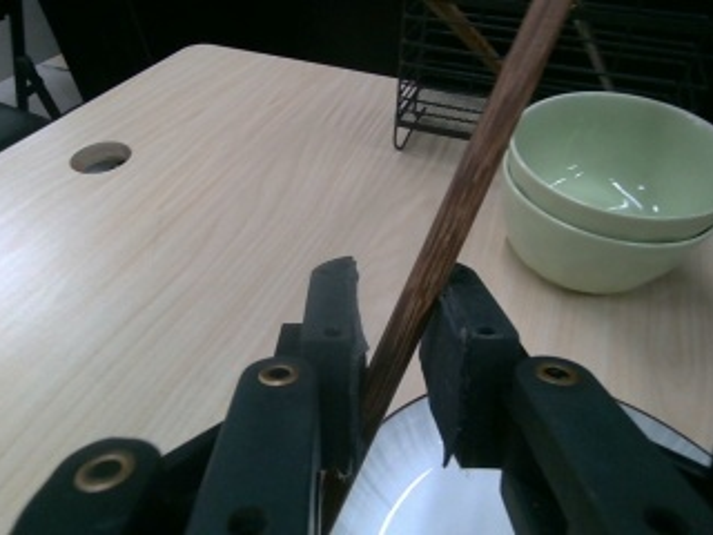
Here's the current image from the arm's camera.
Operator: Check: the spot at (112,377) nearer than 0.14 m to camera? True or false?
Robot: false
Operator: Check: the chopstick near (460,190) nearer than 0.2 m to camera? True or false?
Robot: true
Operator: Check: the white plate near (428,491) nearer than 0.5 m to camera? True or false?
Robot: true
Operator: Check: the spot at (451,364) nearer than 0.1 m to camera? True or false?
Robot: true
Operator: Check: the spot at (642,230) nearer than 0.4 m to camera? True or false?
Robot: true
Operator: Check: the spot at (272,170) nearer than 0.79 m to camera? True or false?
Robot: true
